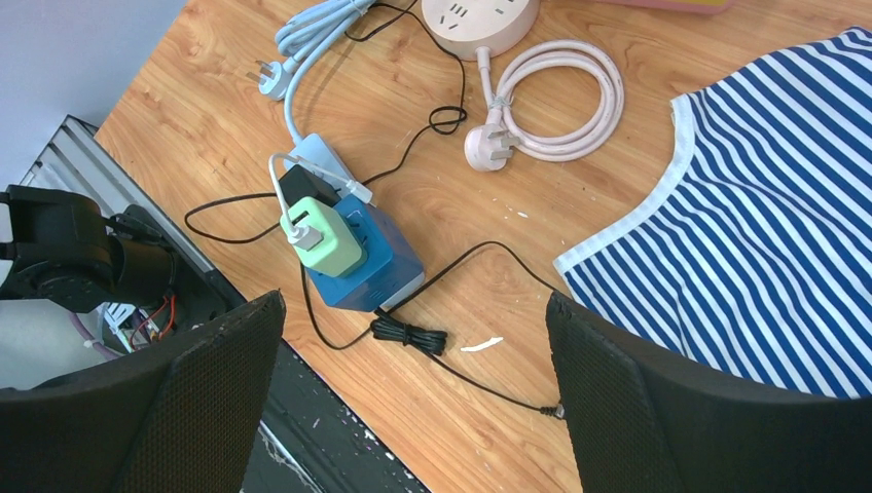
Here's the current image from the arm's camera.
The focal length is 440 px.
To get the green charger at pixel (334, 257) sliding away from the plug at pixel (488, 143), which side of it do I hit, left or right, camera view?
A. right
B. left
A
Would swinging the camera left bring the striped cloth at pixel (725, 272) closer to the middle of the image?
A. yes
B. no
B
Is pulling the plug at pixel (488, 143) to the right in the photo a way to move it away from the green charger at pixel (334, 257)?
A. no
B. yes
B
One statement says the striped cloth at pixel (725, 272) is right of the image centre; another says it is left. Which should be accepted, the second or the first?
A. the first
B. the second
A
